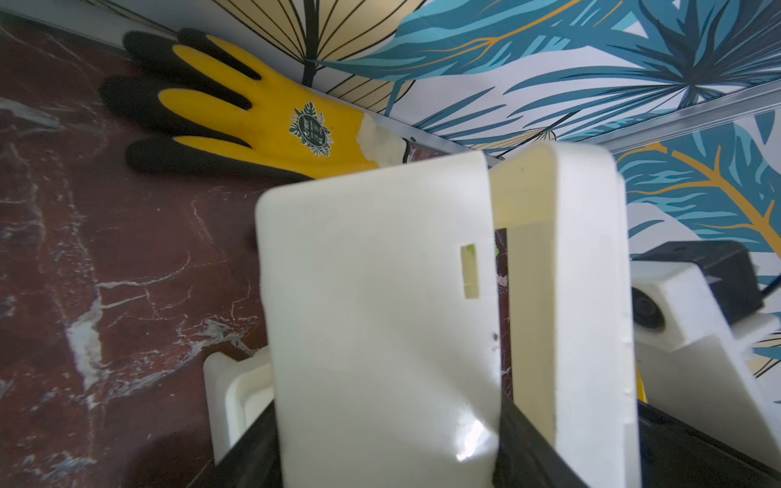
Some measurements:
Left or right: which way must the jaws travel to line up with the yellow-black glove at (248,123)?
left
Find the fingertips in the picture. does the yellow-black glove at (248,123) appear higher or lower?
higher
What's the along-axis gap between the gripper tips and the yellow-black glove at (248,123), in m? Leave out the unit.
0.149
